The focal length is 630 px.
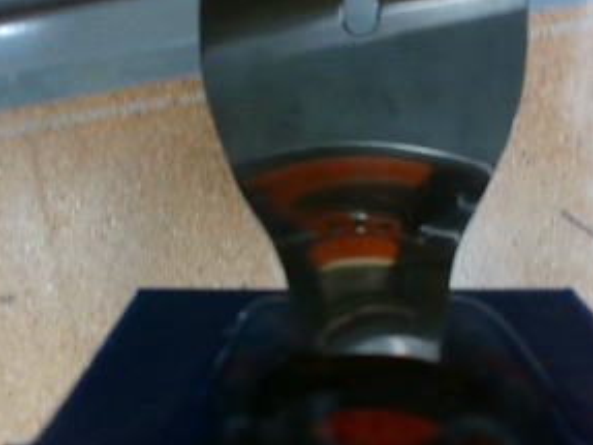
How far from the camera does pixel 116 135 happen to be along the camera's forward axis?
0.772 ft

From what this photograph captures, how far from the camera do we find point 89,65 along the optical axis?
0.550 feet

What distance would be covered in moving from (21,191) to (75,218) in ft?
0.07

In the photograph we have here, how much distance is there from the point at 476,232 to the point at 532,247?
2.3 centimetres

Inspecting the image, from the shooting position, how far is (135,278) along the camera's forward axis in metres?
0.24

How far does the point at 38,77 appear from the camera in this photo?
0.17m

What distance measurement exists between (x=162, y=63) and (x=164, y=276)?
0.10m

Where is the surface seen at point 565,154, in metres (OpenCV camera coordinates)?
(0.103, -0.026, 0.244)

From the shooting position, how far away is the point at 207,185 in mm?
239

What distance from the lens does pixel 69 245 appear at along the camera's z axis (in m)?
0.24

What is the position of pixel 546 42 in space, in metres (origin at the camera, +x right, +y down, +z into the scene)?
(0.093, -0.067, 0.237)

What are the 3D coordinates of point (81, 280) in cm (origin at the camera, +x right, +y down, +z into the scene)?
(-8.2, 2.2, 24.2)

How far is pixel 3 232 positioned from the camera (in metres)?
0.24

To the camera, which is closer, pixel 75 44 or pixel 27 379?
pixel 75 44

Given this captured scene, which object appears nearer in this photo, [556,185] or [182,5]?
[182,5]

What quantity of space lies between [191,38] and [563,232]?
0.535ft

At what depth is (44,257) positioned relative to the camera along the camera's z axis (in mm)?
240

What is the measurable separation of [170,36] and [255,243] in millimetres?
96

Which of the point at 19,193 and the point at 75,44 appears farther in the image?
the point at 19,193

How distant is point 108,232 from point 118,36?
0.311 feet

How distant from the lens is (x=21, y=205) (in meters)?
0.24
